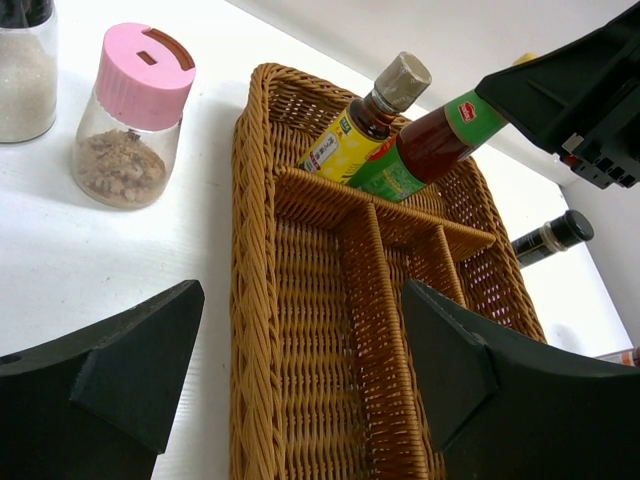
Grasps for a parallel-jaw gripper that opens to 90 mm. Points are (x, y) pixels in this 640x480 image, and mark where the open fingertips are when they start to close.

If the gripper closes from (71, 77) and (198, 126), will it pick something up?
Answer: Yes

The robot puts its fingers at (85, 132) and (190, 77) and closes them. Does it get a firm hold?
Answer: Yes

